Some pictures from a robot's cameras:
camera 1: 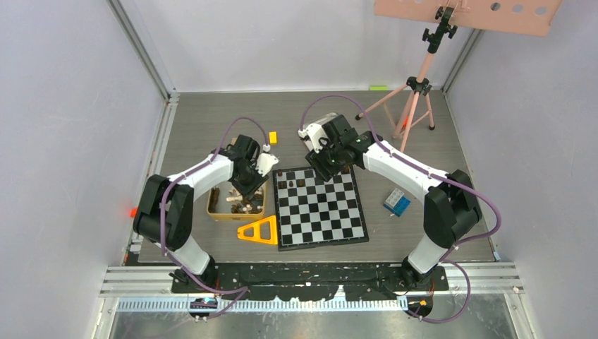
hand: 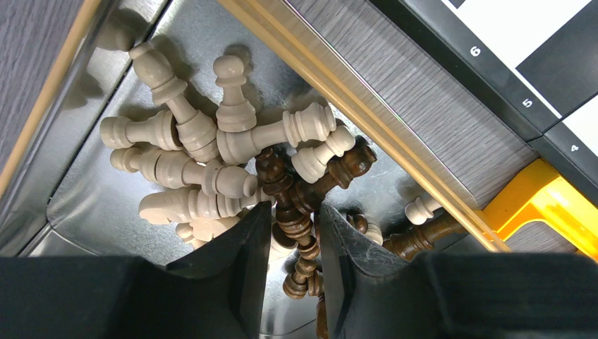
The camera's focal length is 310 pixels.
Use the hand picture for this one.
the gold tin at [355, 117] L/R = right
